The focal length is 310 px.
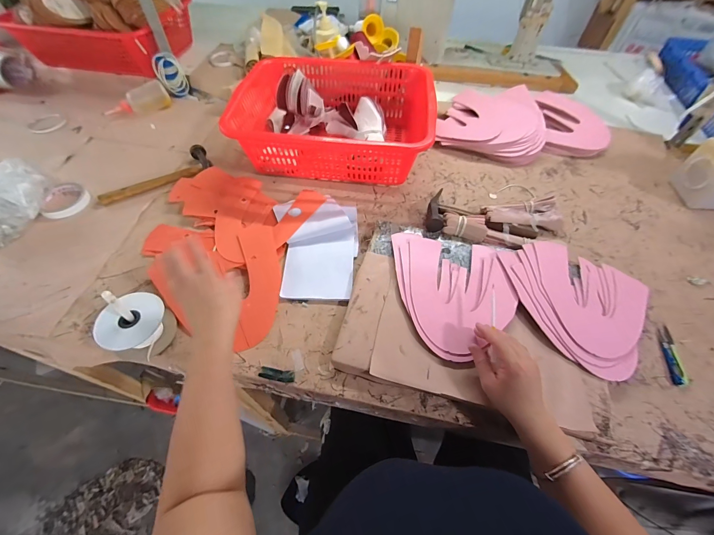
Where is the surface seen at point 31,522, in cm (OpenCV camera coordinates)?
(-92.1, 72.2, 87.2)

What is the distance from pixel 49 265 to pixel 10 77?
729 mm

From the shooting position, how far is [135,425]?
105.1 cm

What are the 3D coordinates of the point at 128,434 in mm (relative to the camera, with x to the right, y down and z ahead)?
(-766, 560, 1034)

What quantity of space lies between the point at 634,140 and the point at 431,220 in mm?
643

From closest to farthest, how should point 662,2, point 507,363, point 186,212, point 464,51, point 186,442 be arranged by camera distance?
point 186,442
point 507,363
point 186,212
point 464,51
point 662,2

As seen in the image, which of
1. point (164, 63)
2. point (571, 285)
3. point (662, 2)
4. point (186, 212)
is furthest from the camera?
point (662, 2)

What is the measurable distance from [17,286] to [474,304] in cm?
77.2

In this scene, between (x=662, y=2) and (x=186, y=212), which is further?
(x=662, y=2)

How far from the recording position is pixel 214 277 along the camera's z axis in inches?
16.72

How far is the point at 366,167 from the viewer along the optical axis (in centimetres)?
64.0

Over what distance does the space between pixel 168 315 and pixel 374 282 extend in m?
0.339

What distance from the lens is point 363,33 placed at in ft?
2.608

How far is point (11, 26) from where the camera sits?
75.3 cm

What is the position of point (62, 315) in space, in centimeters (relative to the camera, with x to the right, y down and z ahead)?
(-47.2, 7.8, 49.4)

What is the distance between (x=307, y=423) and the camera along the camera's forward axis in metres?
0.969

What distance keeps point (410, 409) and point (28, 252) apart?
2.391 feet

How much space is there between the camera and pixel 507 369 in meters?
0.391

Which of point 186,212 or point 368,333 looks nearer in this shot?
point 368,333

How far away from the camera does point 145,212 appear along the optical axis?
0.631 m

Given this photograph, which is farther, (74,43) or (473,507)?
(74,43)

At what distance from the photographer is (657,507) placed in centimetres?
55.2

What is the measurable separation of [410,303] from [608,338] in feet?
1.015
